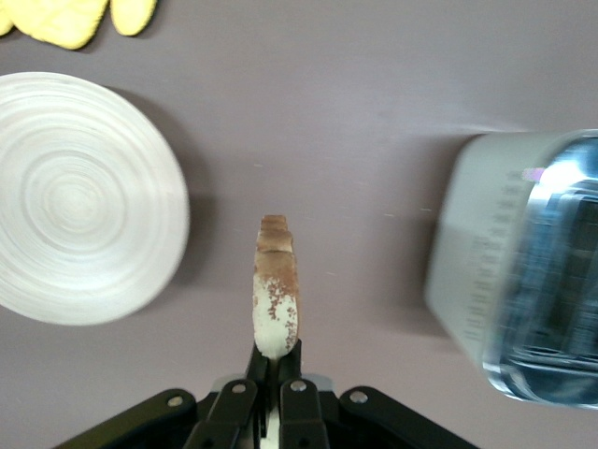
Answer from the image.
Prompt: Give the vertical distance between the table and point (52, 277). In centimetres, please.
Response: 2.2

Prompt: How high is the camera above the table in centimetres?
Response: 45.9

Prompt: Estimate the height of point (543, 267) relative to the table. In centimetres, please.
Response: 18.0

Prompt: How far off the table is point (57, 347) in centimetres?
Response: 0.0

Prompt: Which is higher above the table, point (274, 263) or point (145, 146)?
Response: point (274, 263)

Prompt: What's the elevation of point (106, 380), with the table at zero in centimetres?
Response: 0.0

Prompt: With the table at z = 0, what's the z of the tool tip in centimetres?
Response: 31.4

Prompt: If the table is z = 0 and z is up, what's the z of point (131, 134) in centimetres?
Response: 3.2

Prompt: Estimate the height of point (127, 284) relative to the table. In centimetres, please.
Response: 2.9

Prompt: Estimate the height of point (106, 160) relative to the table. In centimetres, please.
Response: 1.9

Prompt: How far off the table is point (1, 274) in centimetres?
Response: 2.8

